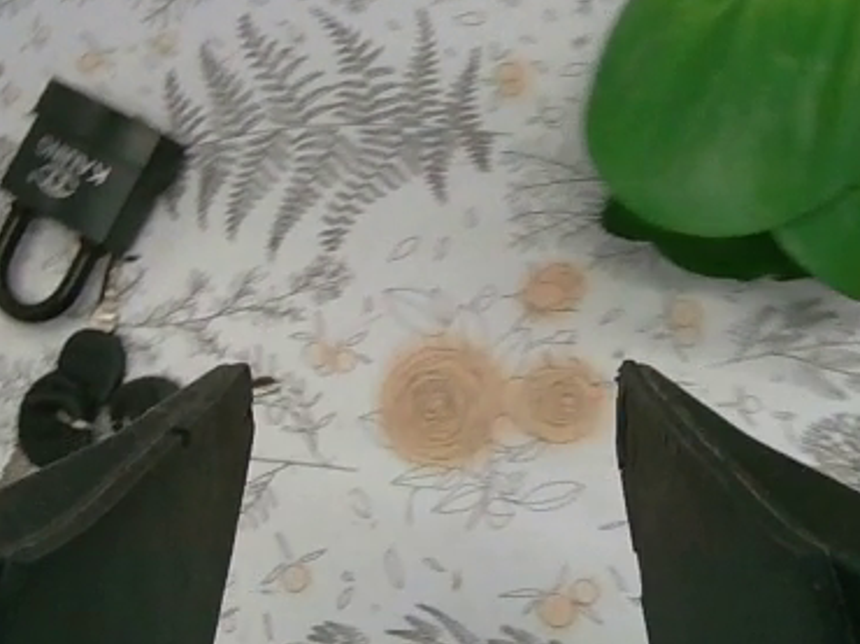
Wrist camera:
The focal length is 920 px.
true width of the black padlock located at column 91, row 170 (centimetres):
5
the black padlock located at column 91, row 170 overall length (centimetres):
9
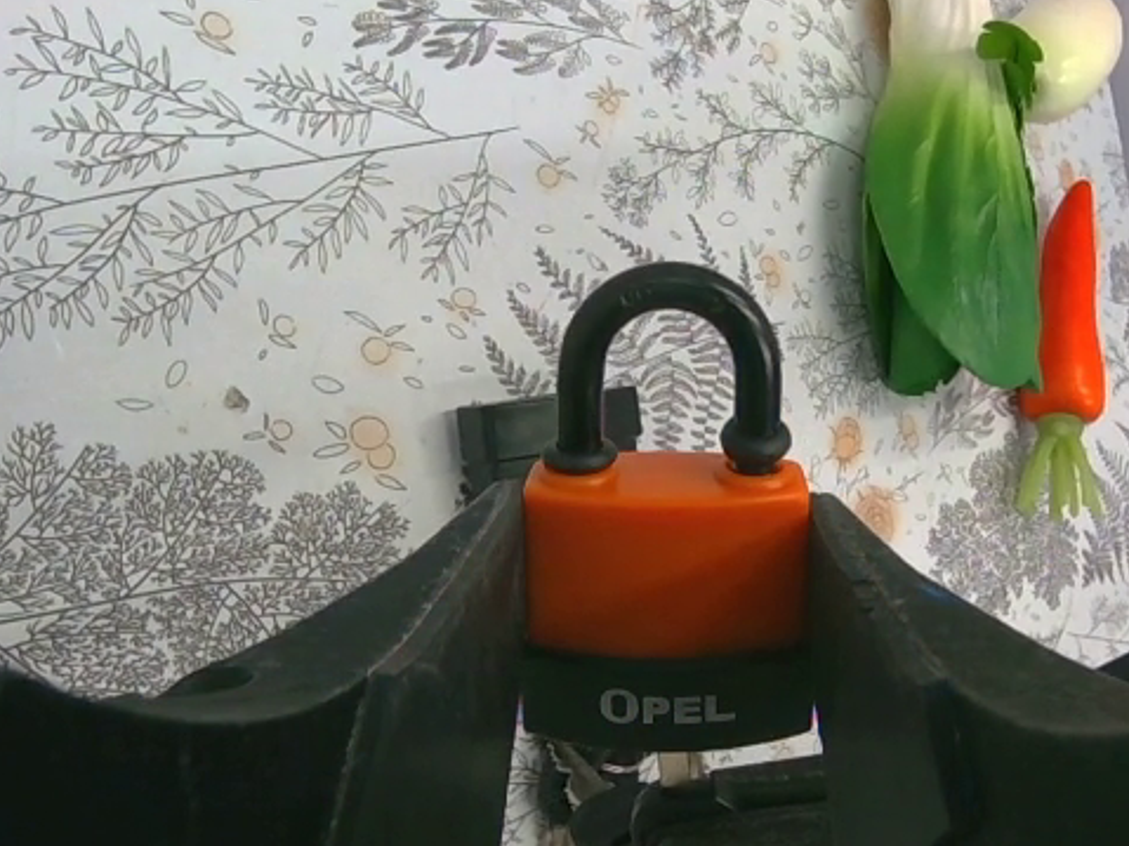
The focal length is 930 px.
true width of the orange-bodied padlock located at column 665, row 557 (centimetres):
4
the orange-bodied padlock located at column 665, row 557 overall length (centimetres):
7
